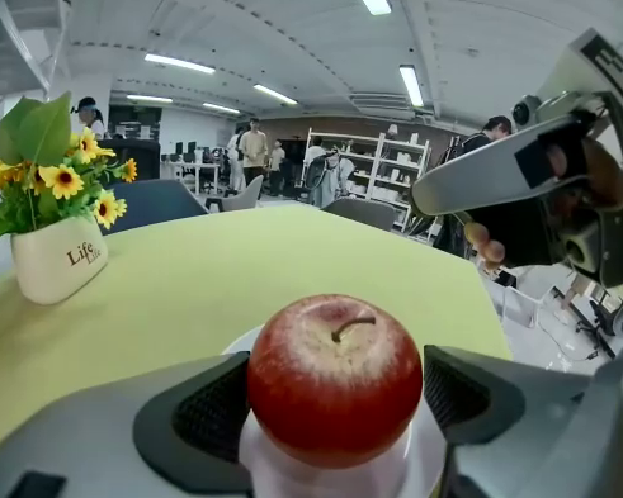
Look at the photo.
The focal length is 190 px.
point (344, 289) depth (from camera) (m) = 0.2
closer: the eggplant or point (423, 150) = eggplant not visible
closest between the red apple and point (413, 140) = red apple
